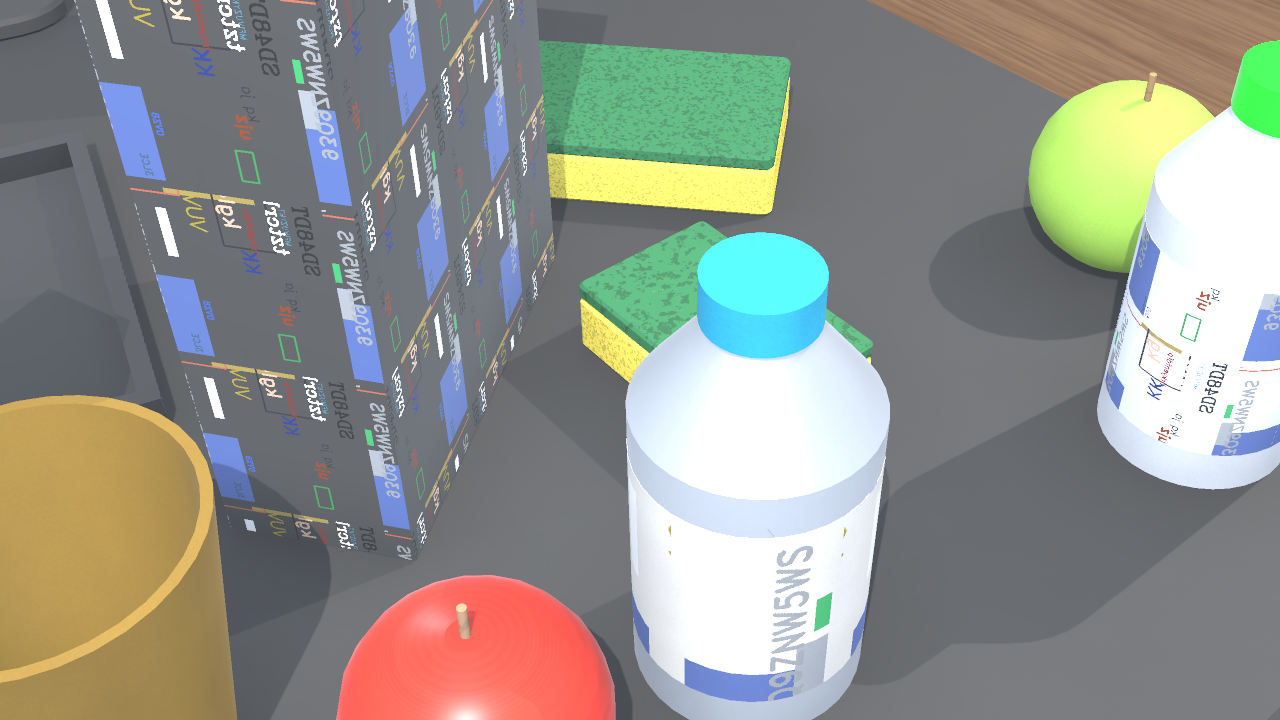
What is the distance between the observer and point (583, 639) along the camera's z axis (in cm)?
37.9

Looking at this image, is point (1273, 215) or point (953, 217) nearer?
point (1273, 215)

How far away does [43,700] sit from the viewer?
0.323 metres

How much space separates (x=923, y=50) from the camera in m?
0.679

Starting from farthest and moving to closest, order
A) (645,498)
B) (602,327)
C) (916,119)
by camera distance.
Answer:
(916,119) > (602,327) > (645,498)

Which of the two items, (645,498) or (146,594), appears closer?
(645,498)

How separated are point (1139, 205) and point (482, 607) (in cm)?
27.7

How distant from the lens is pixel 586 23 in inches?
27.61

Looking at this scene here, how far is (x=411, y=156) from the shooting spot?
411 mm

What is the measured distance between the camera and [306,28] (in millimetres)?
344

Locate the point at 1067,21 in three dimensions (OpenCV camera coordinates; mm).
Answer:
(605, -479, 2180)

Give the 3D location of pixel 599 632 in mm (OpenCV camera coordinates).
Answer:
(-12, 79, 446)

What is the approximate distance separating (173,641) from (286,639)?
106 mm

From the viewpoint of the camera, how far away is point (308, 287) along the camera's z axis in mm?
399

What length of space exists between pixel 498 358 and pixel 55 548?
0.167 metres

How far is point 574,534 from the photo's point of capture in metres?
0.473

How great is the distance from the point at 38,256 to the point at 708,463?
0.332 meters
